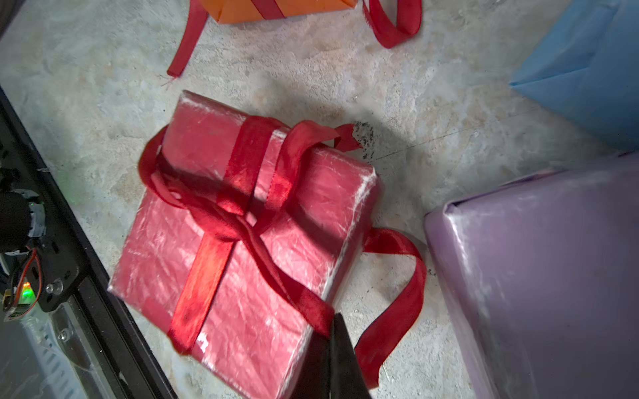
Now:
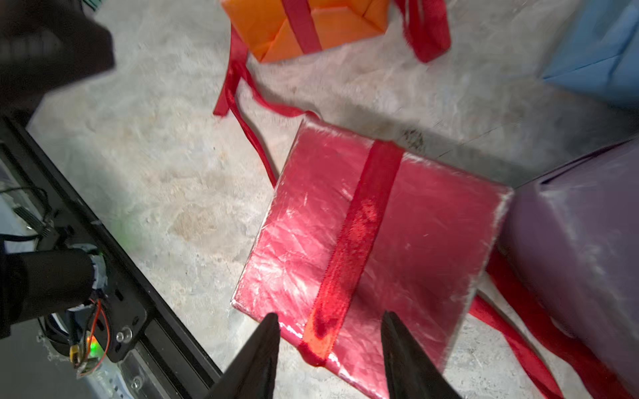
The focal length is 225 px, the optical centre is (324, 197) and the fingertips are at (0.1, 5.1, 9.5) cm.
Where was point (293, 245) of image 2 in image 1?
[165, 231]
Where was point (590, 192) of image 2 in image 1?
[495, 222]
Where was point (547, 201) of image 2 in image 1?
[451, 225]
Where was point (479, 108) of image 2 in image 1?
[437, 108]
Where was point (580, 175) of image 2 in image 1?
[491, 201]
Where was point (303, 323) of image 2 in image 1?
[172, 310]
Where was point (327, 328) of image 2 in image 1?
[192, 316]
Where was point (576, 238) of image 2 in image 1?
[471, 272]
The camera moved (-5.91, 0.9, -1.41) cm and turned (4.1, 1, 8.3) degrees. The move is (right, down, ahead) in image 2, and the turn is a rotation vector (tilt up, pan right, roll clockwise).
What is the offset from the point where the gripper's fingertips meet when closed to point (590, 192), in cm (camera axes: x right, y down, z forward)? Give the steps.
Same point in image 1: (495, 222)
Lens distortion: small
Without the rotation = (495, 222) rotated by (-4.1, -1, -8.3) degrees = (493, 213)
Shift in x = 493 - 590 = -97 px
Pixels from centre = 493 - 324 = 169 px
Depth = (focal length * move right - pixels from centre * move ahead) / shift = (225 * (-5.91) - 169 * (-1.41)) / (-97) = (-1329.75 - (-238.29)) / (-97) = -1091.46 / (-97) = 11.3 cm
Right of the camera = (x - centre x) * depth / focal length = (590 - 324) * 11.3 / 225 = 13.4 cm
Down from the camera = (y - centre y) * depth / focal length = (192 - 197) * 11.3 / 225 = -0.3 cm
Offset = (right, down, depth) - fingertips = (13.4, -0.3, 11.3) - (0.1, 5.1, 9.5) = (13.3, -5.4, 1.8) cm
Between the fingers? no
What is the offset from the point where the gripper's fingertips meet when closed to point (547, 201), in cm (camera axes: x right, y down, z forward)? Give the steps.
Same point in image 1: (451, 225)
Lens distortion: small
Without the rotation = (451, 225) rotated by (-4.1, -1, -8.3) degrees = (451, 223)
Shift in x = 451 - 547 = -96 px
Pixels from centre = 451 - 324 = 127 px
Depth = (focal length * move right - pixels from centre * move ahead) / shift = (225 * (-5.91) - 127 * (-1.41)) / (-96) = (-1329.75 - (-179.07)) / (-96) = -1150.68 / (-96) = 12.0 cm
Right of the camera = (x - centre x) * depth / focal length = (547 - 324) * 12.0 / 225 = 11.9 cm
Down from the camera = (y - centre y) * depth / focal length = (201 - 197) * 12.0 / 225 = 0.2 cm
Offset = (right, down, depth) - fingertips = (11.9, 0.2, 12.0) - (0.1, 5.1, 9.5) = (11.8, -4.9, 2.5) cm
Between the fingers? no
